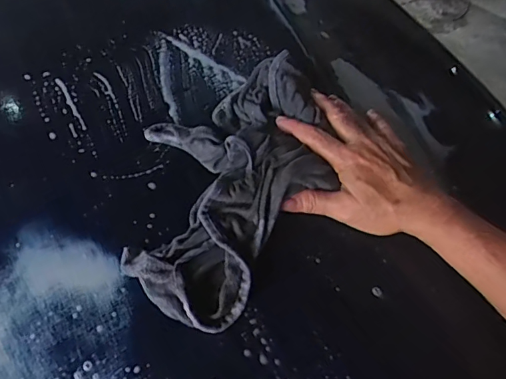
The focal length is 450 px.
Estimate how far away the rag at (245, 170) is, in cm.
43.2
